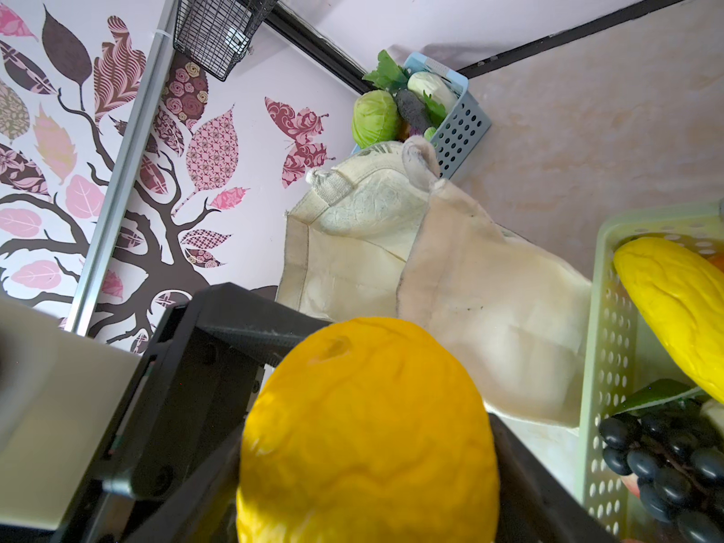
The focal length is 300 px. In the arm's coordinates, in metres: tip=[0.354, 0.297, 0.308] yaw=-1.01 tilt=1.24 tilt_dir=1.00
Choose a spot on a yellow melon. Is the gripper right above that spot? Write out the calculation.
Yellow melon: at (370, 432)
Going straight down, the gripper lands at: (612, 446)
Offset right in the picture ≈ 0.024 m (measured in the arm's xy plane; from this camera angle, the point appears left of the landing spot)
Offset up in the picture ≈ -0.002 m
Picture right, in the arm's axes = (cos(yaw), sin(yaw)) = (cos(-1.01), sin(-1.01)) = (0.532, -0.847)
Picture up, in the arm's axes = (-sin(yaw), cos(yaw)) = (0.847, 0.532)
Move = offset right × picture right + offset up × picture up = 0.024 × (0.532, -0.847) + (-0.002) × (0.847, 0.532) = (0.011, -0.021) m
New position = tip + move = (0.354, 0.297) + (0.011, -0.021) = (0.365, 0.276) m
Distance to move = √(0.011² + (-0.021)²) = 0.024 m
Lined up (within 0.02 m)? 0.024 ≥ 0.02, so no
